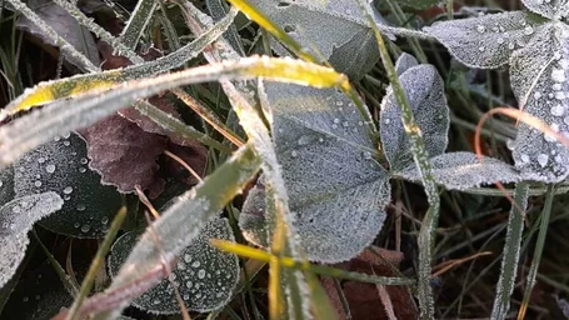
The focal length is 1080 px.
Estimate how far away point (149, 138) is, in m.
0.231
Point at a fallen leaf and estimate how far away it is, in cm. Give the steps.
Location: (139, 145)
Opposite edges: (100, 45), (165, 183)
Span in the image = √((165 - 100)² + (183 - 45)²) = 153 px
Physical span ≈ 3.2 cm
Depth = focal length × physical span / span in the image = 1080 × 3.2 / 153 = 22.6 cm
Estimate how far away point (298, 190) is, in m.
0.209
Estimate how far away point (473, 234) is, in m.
0.255
